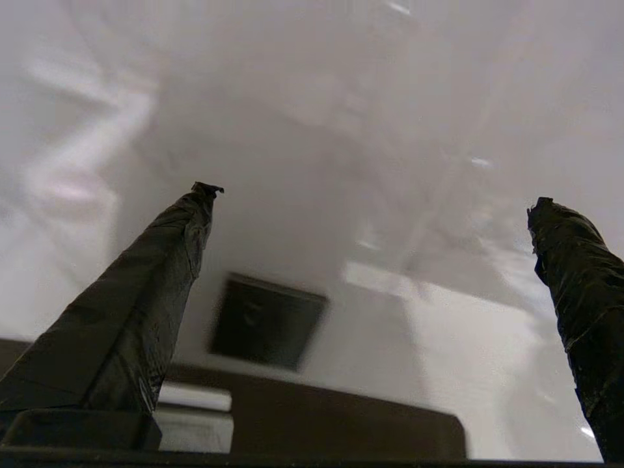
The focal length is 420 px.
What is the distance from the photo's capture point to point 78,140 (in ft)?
0.848

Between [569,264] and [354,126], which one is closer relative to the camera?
[569,264]

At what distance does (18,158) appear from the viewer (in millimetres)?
262

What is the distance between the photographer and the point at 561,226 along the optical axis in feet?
0.384

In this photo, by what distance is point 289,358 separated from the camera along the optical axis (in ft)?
1.186

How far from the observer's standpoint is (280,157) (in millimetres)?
272

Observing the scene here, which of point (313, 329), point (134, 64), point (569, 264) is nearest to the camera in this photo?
point (569, 264)

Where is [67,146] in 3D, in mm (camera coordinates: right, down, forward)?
(-145, -52, 260)

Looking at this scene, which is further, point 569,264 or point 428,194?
point 428,194

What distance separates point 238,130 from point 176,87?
4.1cm

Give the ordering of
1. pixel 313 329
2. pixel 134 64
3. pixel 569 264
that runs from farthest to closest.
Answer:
1. pixel 313 329
2. pixel 134 64
3. pixel 569 264

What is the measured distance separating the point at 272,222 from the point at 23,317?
20.0 centimetres

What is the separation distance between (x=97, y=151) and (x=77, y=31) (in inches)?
2.58

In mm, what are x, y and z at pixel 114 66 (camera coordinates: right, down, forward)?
(-108, -92, 239)

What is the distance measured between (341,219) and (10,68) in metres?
0.208

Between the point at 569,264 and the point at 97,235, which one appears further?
the point at 97,235

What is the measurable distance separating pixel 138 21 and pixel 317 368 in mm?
285

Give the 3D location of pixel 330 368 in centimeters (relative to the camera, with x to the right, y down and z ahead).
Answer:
(1.6, 11.7, 37.2)

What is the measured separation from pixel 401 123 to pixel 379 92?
0.080ft

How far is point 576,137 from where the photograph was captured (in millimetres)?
277

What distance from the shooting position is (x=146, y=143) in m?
0.262

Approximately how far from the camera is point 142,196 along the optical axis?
279mm

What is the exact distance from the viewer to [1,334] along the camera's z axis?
327 millimetres
